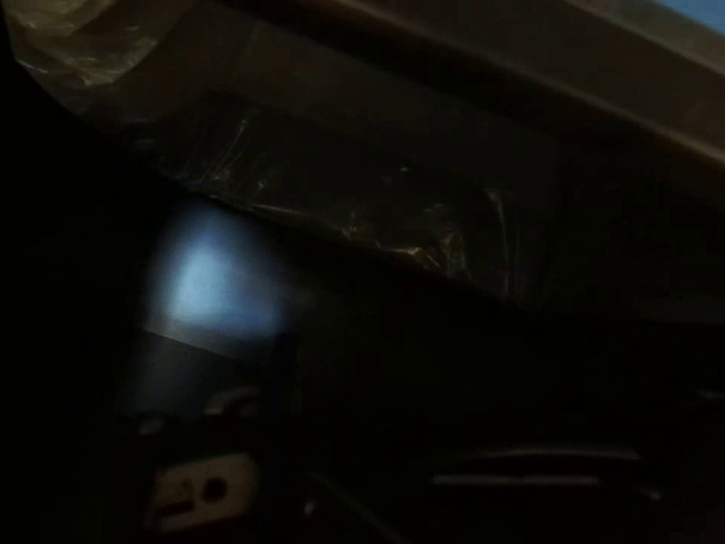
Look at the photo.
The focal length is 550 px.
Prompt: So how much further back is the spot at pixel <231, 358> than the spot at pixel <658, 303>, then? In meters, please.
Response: ~0.281 m

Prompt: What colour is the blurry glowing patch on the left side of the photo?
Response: Pale blue

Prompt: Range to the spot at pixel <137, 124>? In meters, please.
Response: ~0.342 m

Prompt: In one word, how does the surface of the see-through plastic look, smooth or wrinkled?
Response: Wrinkled

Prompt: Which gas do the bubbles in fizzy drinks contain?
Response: Carbon dioxide

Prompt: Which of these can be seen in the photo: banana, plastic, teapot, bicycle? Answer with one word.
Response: Plastic

